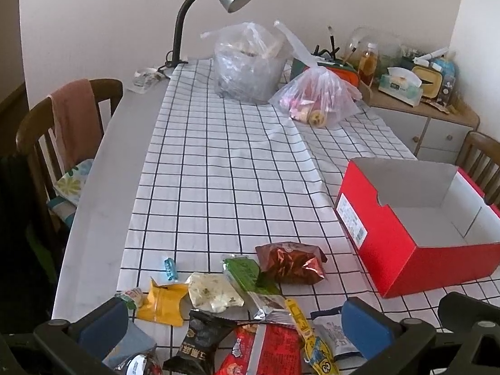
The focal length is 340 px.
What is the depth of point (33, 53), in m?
1.024
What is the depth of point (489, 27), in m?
0.950
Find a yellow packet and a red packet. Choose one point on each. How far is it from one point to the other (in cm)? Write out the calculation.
Yellow packet: pixel (159, 307), depth ≈ 38.1 cm
Red packet: pixel (262, 364), depth ≈ 32.8 cm
Offset across the image ≈ 12.6 cm
Depth offset = 38.1 - 32.8 = 5.3 cm
Straight-line distance = sqrt(offset across the image^2 + depth offset^2) = sqrt(12.6^2 + 5.3^2) = 13.7 cm
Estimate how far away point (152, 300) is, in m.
0.388
